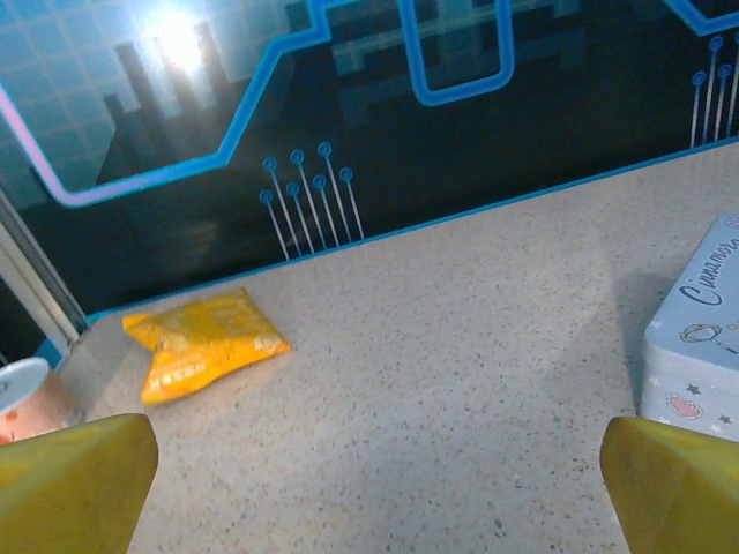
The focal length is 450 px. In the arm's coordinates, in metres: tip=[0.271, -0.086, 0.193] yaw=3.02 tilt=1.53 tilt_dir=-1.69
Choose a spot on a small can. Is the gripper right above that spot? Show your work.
Small can: pixel (37, 404)
Where the gripper would land: below the image
Gap right in the image ≈ -0.320 m
Gap up in the image ≈ 0.206 m
Image right, in the arm's axes = (cos(yaw), sin(yaw)) = (cos(3.02), sin(3.02)) = (-0.993, 0.121)
Image up, in the arm's axes = (-sin(yaw), cos(yaw)) = (-0.121, -0.993)
Move = gap right × image right + gap up × image up = -0.320 × (-0.993, 0.121) + 0.206 × (-0.121, -0.993) = (0.293, -0.243) m
Goal = tip + move = (0.271, -0.086) + (0.293, -0.243) = (0.564, -0.329) m
Distance to move = √(0.293² + (-0.243)²) = 0.381 m
Lined up (within 0.02 m)? 0.381 ≥ 0.02, so no
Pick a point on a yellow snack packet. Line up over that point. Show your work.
Yellow snack packet: pixel (206, 339)
Where the gripper would land: below the image
Gap right in the image ≈ -0.189 m
Gap up in the image ≈ 0.264 m
Image right, in the arm's axes = (cos(yaw), sin(yaw)) = (cos(3.02), sin(3.02)) = (-0.993, 0.121)
Image up, in the arm's axes = (-sin(yaw), cos(yaw)) = (-0.121, -0.993)
Move = gap right × image right + gap up × image up = -0.189 × (-0.993, 0.121) + 0.264 × (-0.121, -0.993) = (0.156, -0.285) m
Goal = tip + move = (0.271, -0.086) + (0.156, -0.285) = (0.427, -0.371) m
Distance to move = √(0.156² + (-0.285)²) = 0.325 m
Lined up already (within 0.02 m)? 0.325 ≥ 0.02, so no
